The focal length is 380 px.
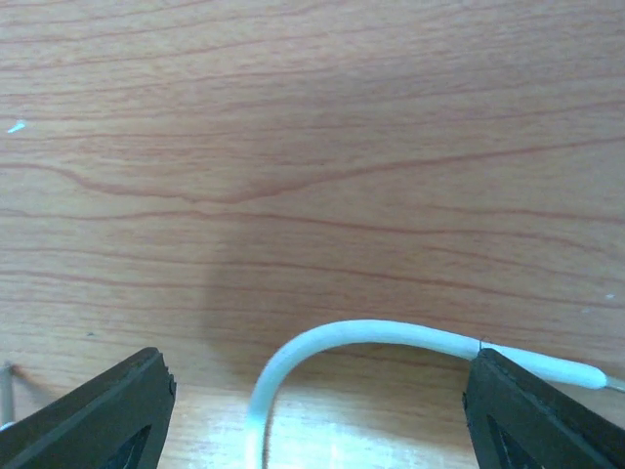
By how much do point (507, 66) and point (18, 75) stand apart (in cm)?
14.6

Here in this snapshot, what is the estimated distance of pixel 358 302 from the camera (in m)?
0.104

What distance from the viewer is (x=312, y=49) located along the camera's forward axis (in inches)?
4.14

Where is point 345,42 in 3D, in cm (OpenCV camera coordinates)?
(0.9, -5.2, 10.4)

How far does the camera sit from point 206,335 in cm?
11.2

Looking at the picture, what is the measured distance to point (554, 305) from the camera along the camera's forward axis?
9.6 cm

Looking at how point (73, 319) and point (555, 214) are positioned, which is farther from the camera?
point (73, 319)

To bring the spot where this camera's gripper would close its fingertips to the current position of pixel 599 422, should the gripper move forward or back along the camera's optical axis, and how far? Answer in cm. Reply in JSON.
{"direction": "back", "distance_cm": 3.7}

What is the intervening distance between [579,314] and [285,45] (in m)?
0.105

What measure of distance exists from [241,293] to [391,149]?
0.189ft

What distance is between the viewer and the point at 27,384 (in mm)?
122

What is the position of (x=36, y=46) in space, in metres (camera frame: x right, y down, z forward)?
(-0.088, -0.059, 0.120)

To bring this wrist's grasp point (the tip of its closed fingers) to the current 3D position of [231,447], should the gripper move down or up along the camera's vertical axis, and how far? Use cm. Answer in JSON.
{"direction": "down", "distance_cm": 2.8}

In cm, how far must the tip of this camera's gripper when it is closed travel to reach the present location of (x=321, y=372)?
1.2

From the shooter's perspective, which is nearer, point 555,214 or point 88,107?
point 555,214

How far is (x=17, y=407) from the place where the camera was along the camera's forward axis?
123mm

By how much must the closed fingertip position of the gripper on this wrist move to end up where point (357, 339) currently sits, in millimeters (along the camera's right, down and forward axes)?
(11, -5, 9)

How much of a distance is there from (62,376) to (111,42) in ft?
0.345

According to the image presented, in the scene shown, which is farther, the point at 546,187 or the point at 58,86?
the point at 58,86

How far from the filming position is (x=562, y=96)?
0.312 ft

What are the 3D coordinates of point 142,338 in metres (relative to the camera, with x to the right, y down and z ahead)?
(-0.052, 0.032, 0.115)

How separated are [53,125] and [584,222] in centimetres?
15.5

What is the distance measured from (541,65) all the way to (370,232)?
60mm

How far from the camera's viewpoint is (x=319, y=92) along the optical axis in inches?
4.14

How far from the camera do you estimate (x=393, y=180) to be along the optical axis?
0.335 ft
